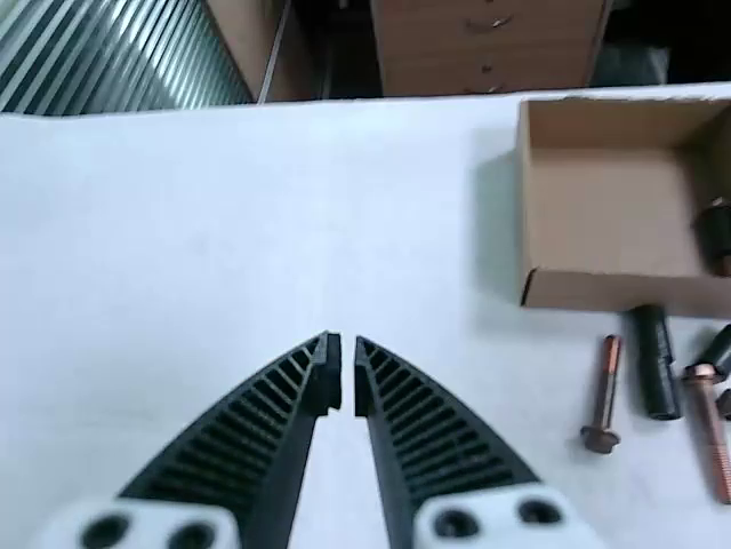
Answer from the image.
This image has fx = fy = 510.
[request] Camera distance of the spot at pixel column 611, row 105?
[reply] 368mm.
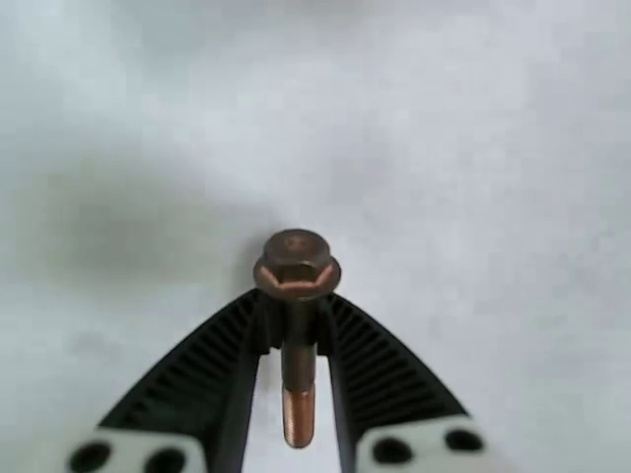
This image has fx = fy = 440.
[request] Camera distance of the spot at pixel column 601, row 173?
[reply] 124mm.
